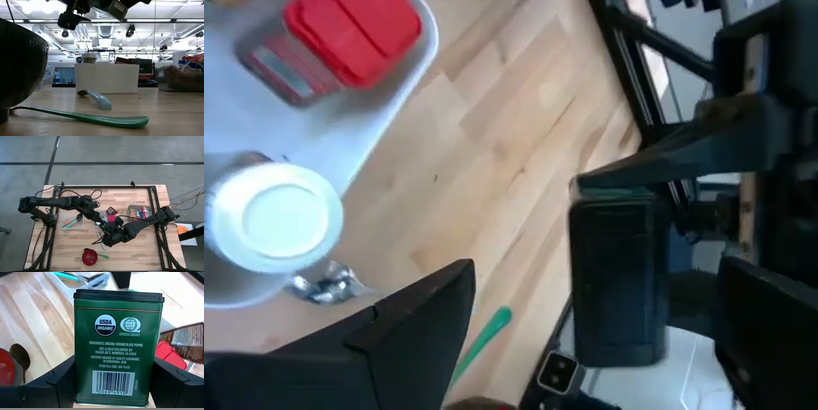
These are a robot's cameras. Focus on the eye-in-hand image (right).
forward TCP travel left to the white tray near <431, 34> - 6 inches
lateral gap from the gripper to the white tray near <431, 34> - left: 4 inches
